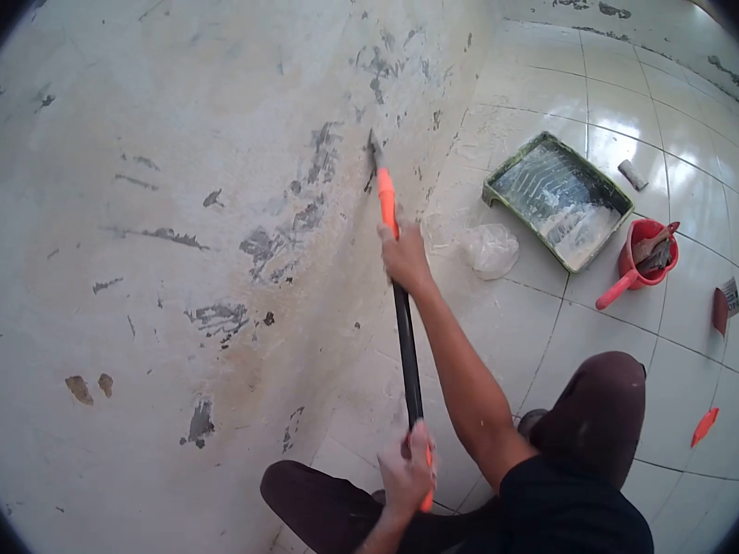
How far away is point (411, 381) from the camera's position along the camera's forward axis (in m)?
0.367

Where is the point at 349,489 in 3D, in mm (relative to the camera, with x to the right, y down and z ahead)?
(-36, 368, 389)

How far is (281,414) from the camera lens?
1.874 feet

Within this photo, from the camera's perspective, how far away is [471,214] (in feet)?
2.429

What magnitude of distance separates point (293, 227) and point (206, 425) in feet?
1.295

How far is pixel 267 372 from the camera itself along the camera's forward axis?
1.644ft

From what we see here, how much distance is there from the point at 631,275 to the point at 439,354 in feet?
1.462

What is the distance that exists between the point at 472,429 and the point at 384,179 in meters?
0.452

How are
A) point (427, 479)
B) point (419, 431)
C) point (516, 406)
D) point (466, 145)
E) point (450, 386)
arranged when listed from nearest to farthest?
point (427, 479) → point (419, 431) → point (450, 386) → point (516, 406) → point (466, 145)

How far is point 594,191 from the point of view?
558mm

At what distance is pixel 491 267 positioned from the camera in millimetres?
601

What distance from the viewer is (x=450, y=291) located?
0.714m

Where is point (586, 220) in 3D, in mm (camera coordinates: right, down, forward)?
(564, -149, 573)

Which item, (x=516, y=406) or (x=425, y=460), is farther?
(x=516, y=406)

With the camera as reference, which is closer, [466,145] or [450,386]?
[450,386]

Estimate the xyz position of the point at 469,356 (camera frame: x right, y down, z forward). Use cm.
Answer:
(13.7, 11.0, 36.4)

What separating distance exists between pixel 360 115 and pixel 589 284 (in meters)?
0.642

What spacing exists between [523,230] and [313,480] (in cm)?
73.2

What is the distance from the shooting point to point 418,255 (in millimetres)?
406

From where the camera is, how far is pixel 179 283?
0.320m

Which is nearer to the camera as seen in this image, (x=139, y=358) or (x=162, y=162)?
(x=162, y=162)

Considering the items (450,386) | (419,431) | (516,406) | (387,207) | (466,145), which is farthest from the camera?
(466,145)

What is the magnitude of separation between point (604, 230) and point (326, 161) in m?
0.683
